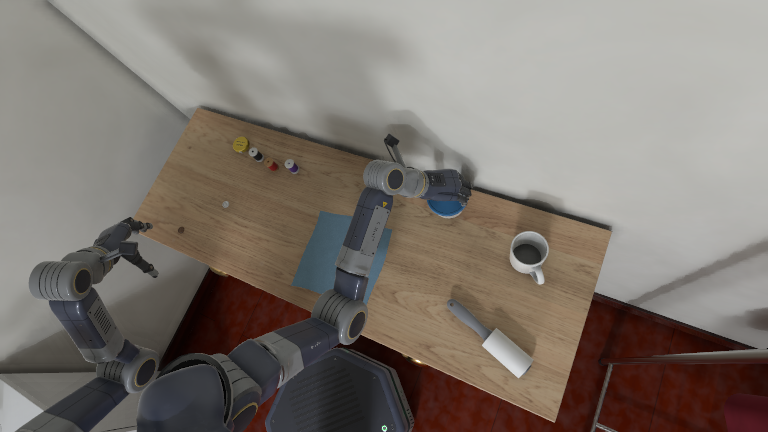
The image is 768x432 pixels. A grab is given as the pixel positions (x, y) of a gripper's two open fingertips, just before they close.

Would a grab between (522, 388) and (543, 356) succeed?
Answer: No

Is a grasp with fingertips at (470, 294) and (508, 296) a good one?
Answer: No

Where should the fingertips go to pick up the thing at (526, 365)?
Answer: [[475, 338], [514, 336]]

